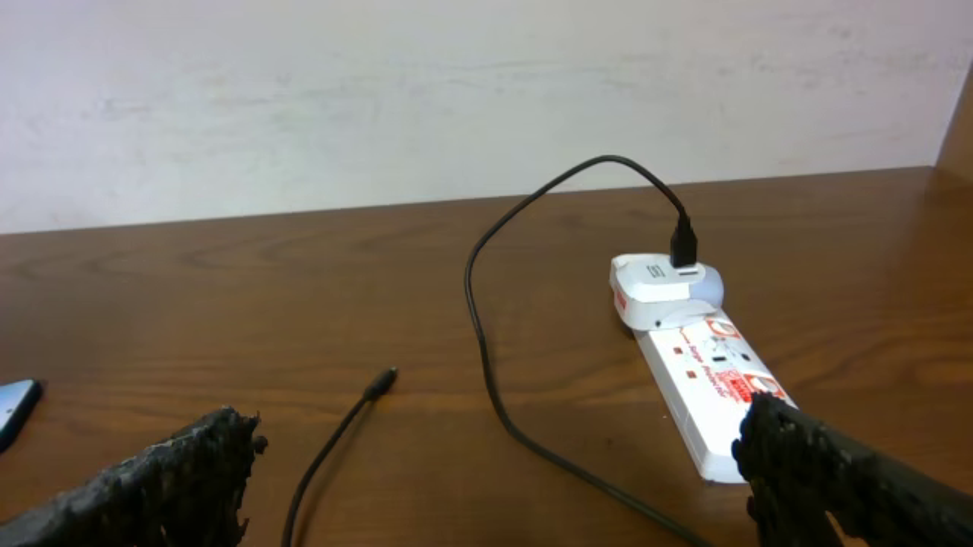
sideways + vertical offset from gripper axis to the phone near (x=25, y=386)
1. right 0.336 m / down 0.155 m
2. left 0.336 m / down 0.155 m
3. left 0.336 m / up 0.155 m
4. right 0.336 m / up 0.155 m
2.
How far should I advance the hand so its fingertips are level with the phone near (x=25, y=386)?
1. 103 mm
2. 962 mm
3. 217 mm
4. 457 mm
3.
